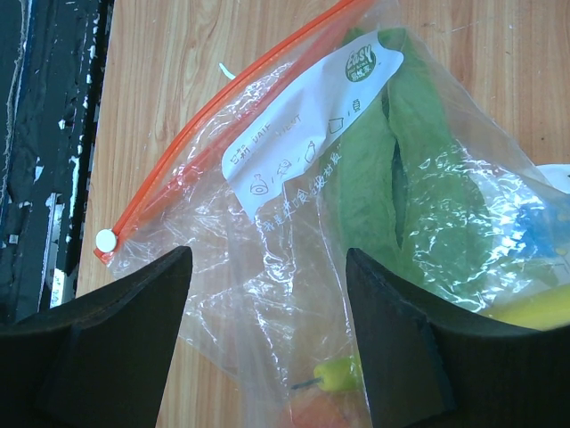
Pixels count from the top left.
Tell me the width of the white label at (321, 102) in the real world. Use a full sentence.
In reality, the white label at (321, 102) is 0.039 m wide.

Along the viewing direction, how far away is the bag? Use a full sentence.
The bag is at a depth of 0.195 m.

